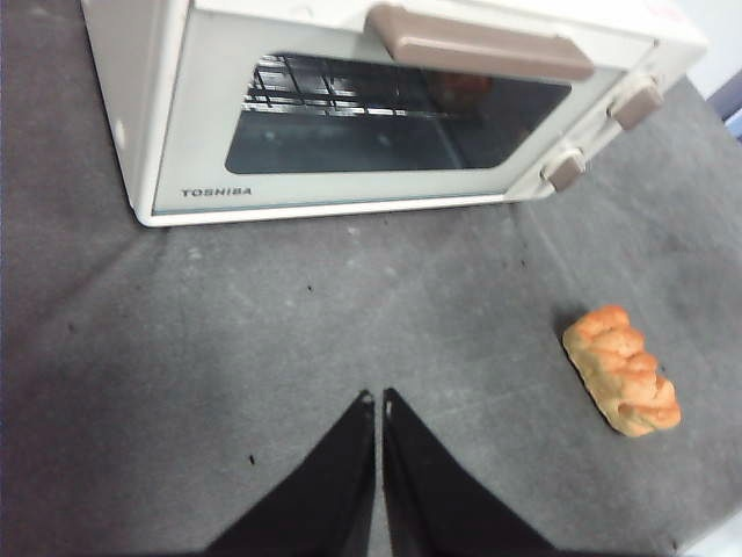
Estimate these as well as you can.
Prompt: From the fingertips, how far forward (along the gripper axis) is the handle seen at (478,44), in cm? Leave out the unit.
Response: 14.8

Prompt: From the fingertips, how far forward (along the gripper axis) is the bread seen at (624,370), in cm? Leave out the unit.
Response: 24.6

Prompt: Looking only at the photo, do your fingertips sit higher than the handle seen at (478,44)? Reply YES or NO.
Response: NO.

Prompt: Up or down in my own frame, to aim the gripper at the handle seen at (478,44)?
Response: up

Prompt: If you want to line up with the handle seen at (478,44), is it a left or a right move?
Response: right

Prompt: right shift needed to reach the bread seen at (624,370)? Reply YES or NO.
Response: YES.

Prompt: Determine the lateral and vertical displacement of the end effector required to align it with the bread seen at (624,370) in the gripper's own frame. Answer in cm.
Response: 19.0 to the right; 13.9 down

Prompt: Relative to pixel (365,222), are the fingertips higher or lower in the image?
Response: Lower.

